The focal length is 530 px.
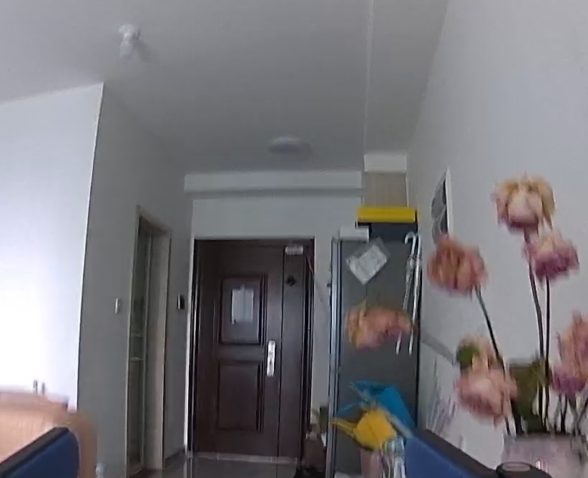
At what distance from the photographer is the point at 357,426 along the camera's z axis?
2.80 meters

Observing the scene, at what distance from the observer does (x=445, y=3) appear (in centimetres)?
218.0

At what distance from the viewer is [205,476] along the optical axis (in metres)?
3.98

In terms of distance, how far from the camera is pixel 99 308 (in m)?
3.14

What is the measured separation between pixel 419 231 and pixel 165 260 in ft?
7.45

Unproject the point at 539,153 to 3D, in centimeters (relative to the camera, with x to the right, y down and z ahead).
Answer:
(61.0, -22.6, 121.5)

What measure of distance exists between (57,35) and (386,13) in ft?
5.66

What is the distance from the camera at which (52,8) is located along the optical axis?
232.7 centimetres

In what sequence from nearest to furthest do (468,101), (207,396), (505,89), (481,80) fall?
(505,89) < (481,80) < (468,101) < (207,396)

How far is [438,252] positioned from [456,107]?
5.871 ft

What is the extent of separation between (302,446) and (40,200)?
3.18 metres

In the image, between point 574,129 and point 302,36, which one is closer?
point 574,129

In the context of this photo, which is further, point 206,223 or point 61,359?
point 206,223

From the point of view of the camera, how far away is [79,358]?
9.294ft

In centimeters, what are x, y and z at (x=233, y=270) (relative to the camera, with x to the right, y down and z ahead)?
(-58.2, 29.8, 511.2)

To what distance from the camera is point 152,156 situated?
409.0cm

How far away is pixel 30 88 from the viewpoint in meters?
3.13

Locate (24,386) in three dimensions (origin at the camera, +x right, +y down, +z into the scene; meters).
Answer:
(-1.596, 0.849, 2.783)

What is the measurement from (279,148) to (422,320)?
192.5cm

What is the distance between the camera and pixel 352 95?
11.047 feet

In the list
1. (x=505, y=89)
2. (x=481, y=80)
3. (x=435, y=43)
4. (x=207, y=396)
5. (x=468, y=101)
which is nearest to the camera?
(x=505, y=89)

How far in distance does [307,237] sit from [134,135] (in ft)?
6.59

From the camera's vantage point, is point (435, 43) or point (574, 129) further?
point (435, 43)
